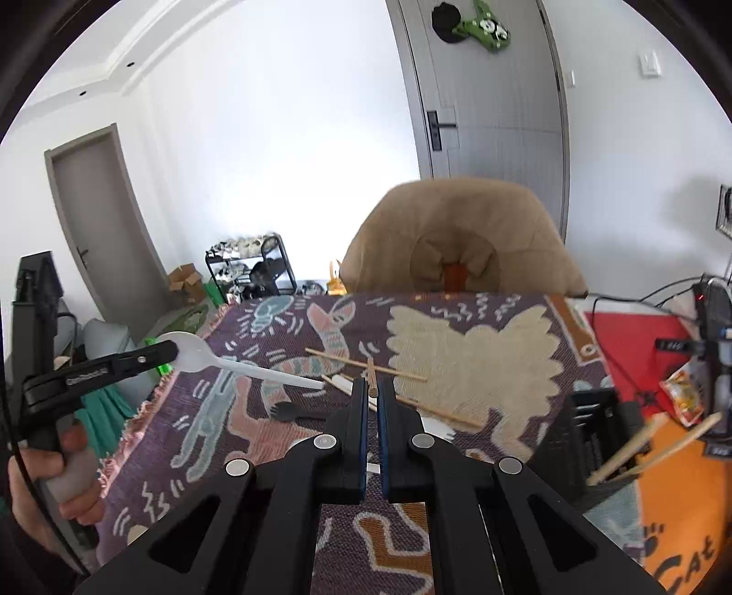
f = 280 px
Q1. How much distance separates the camera from the tan cushioned chair seen at (462, 238) (centimetres)?
A1. Looking through the camera, the tan cushioned chair seen at (462, 238) is about 58.5 centimeters away.

Q2. Tell me which of the shoe rack seen at (250, 266) and the black spork seen at (286, 411) is more distant from the lens.
A2. Looking at the shoe rack seen at (250, 266) and the black spork seen at (286, 411), the one further back is the shoe rack.

Q3. Give the 3D distance separating point (355, 350) and the black holder seen at (590, 440). (in centimetres)
A3. The actual distance between point (355, 350) and the black holder seen at (590, 440) is close to 32.3 centimeters.

Q4. what's the real distance the black spork seen at (286, 411) to point (532, 251)
(in centimetres)
A4. The estimated distance from point (532, 251) to the black spork seen at (286, 411) is 50.9 centimeters.

Q5. Where along the depth axis is the patterned cloth seen at (458, 348), counting from the camera (centimetres)?
A5. The camera's distance to the patterned cloth seen at (458, 348) comes out to 37.2 centimeters.

Q6. Check whether the distance from the camera to the black holder seen at (590, 440) is below 9 centimeters. True or false?
A6. False

Q7. What distance is point (239, 262) from the camera at (centimetres)?
A7. Point (239, 262) sits 201.1 centimeters from the camera.

